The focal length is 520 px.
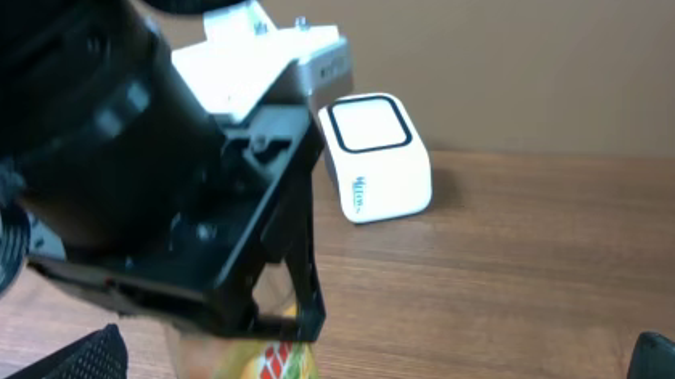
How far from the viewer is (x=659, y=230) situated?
1.447 feet

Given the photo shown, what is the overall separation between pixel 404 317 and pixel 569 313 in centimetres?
11.8

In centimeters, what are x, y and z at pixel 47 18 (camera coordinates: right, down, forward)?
(-5.8, -3.5, 10.8)

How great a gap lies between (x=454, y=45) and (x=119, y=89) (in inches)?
19.28

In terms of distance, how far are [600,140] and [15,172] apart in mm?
582

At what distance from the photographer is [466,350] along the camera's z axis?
344 millimetres

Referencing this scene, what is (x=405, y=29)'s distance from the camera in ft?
1.856

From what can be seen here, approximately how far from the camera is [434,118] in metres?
0.608

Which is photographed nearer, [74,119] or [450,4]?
[74,119]

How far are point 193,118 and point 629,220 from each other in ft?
1.444

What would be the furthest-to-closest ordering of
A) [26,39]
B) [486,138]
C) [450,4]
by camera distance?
1. [486,138]
2. [450,4]
3. [26,39]

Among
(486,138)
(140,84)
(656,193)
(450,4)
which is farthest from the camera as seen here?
(486,138)

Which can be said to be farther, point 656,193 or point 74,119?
point 656,193

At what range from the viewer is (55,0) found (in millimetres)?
108

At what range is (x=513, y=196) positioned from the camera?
515mm

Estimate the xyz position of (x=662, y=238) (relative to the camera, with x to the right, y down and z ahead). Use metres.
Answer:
(0.281, 0.043, 0.429)

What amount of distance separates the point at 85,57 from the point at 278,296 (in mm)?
118

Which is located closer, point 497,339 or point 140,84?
point 140,84

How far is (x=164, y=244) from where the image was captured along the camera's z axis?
0.142 meters

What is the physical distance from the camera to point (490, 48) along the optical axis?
1.803ft

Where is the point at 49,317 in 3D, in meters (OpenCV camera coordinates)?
(-0.217, 0.096, 0.415)

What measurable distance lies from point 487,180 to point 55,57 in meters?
0.488

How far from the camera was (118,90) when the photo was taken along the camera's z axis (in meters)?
0.123
